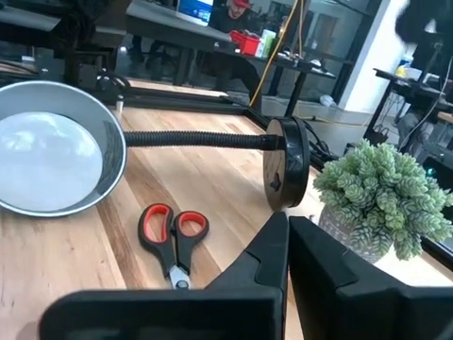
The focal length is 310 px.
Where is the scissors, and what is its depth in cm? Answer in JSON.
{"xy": [175, 261], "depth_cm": 28.6}
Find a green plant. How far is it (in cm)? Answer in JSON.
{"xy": [380, 194], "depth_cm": 32.0}
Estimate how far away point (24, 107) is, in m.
0.27
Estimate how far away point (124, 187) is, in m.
0.37
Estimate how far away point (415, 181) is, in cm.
31.0
